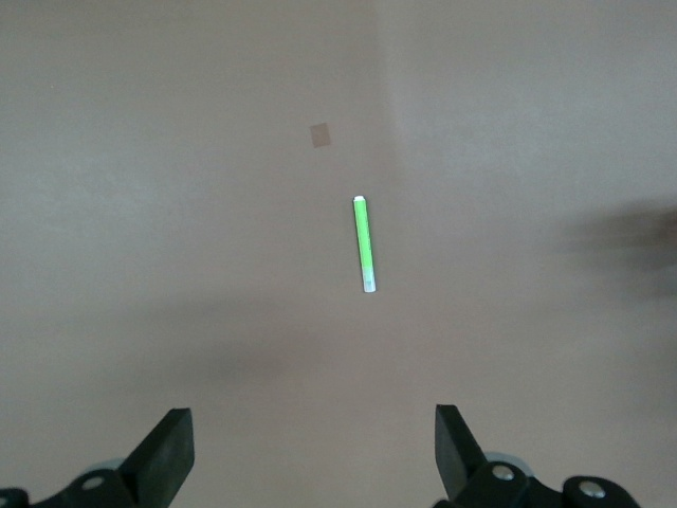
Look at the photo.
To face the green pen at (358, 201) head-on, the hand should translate 32 millimetres right and 105 millimetres up.
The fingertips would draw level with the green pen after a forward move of 406 millimetres.
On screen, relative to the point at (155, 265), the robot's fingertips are lower.
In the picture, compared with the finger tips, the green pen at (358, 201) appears higher.
